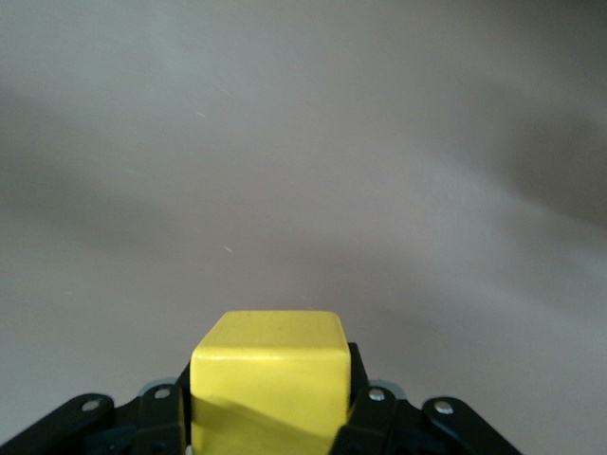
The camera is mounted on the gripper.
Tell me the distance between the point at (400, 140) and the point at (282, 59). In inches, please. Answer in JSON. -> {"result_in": 5.8}
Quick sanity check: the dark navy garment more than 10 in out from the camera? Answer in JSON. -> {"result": null}
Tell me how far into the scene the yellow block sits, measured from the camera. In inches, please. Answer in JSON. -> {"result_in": 4.3}
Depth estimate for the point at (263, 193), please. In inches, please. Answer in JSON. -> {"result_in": 15.6}
